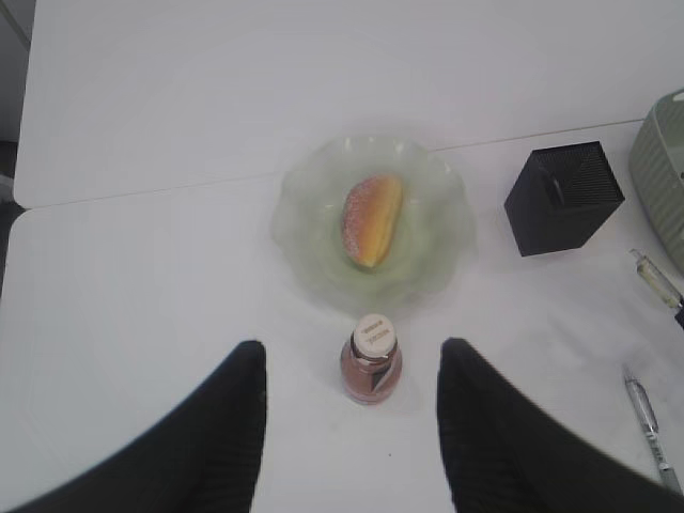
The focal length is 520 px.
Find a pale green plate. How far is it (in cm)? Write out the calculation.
Pixel: (435, 227)
Endpoints: (294, 272), (455, 173)
Span in the image = √((455 - 294)² + (272 - 173)²) = 189 px
Physical span ≈ 21.3 cm
Depth = focal length · physical span / span in the image = 520 · 21.3 / 189 = 58.6 cm
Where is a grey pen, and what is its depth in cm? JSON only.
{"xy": [637, 394], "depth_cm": 52.4}
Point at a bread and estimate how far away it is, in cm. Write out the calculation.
Pixel: (374, 200)
Endpoints: (343, 211), (394, 225)
Span in the image = √((394 - 343)² + (225 - 211)²) = 53 px
Physical span ≈ 5.8 cm
Depth = focal length · physical span / span in the image = 520 · 5.8 / 53 = 56.9 cm
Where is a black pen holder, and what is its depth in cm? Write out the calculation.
Pixel: (566, 191)
Endpoints: (506, 206), (619, 189)
Span in the image = √((619 - 506)² + (206 - 189)²) = 114 px
Physical span ≈ 12.1 cm
Depth = focal length · physical span / span in the image = 520 · 12.1 / 114 = 55.2 cm
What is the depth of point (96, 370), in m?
0.554
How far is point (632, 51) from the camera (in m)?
0.736
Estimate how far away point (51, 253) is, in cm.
61.6
